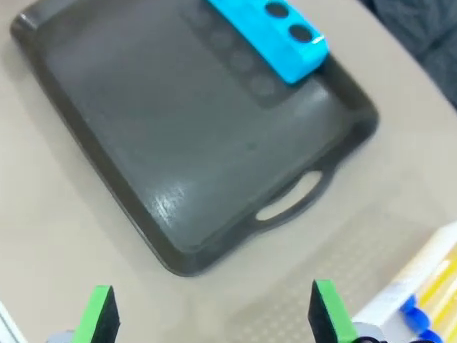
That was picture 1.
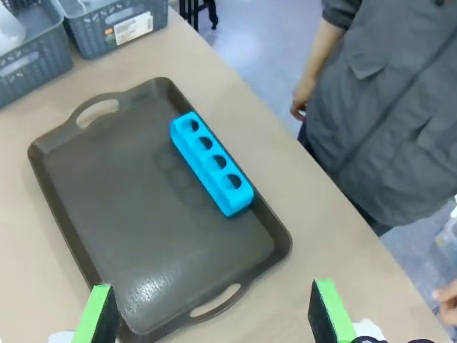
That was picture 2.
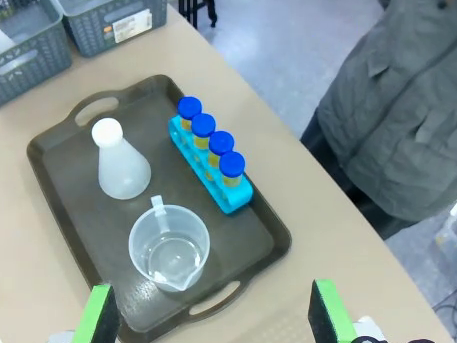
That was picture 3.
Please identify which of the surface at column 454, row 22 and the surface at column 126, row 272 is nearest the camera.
The surface at column 454, row 22

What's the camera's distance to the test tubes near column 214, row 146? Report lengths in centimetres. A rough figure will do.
48 cm

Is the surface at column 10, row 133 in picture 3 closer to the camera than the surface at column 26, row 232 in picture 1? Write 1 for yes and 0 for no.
0

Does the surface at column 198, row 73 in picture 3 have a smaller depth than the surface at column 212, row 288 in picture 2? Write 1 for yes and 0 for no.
0

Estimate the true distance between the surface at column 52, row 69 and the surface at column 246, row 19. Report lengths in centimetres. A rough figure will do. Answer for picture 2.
171 cm

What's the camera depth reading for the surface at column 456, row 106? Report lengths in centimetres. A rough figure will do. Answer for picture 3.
44 cm

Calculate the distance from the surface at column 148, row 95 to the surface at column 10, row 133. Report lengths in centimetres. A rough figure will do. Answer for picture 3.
27 cm

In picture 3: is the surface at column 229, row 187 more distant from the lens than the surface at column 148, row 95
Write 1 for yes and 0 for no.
0

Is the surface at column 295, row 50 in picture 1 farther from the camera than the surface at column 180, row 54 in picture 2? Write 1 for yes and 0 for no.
0

